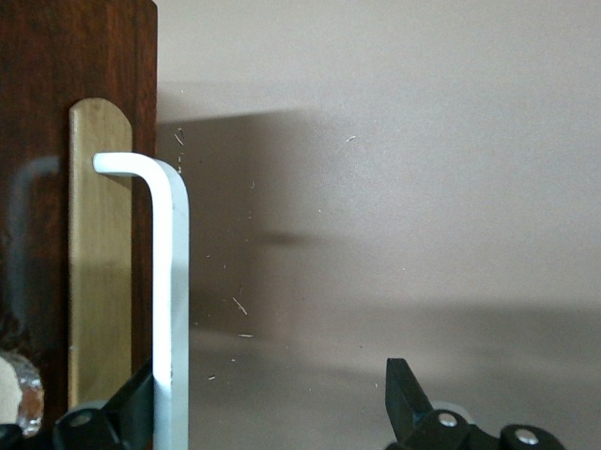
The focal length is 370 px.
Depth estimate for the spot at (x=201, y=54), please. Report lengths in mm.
287mm.
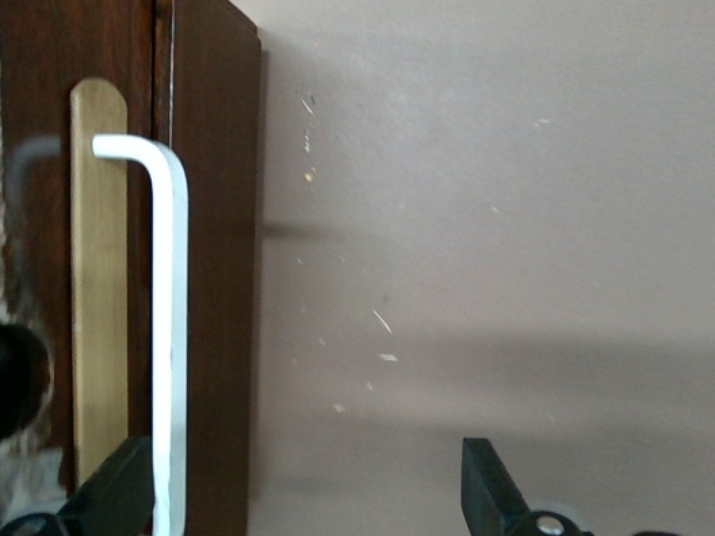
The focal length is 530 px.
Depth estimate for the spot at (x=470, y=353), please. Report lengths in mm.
322mm.
